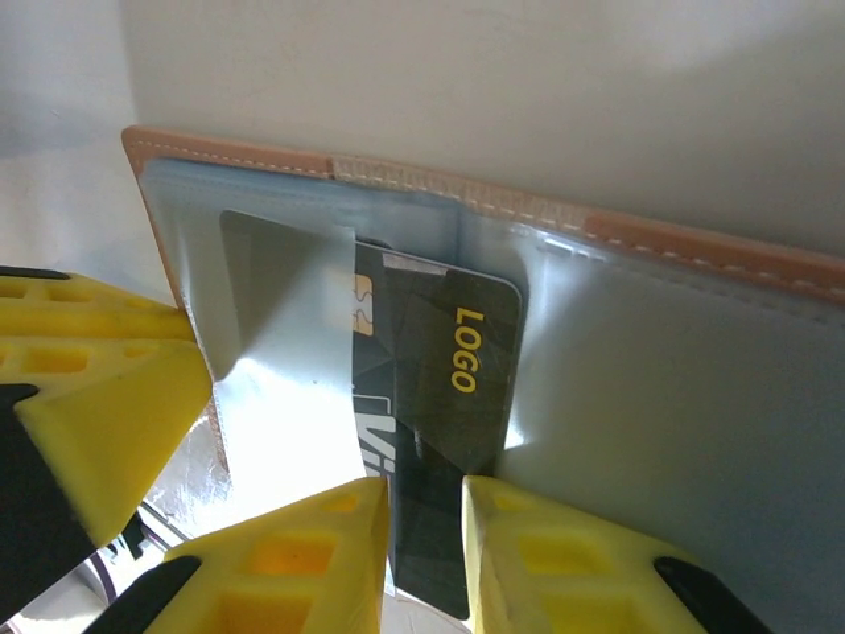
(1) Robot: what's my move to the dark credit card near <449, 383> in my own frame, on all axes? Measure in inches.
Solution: Right 0.1in / up 1.0in / forward 0.0in.
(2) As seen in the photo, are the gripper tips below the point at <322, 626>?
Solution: No.
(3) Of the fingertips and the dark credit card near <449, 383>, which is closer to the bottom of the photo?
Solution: The fingertips.
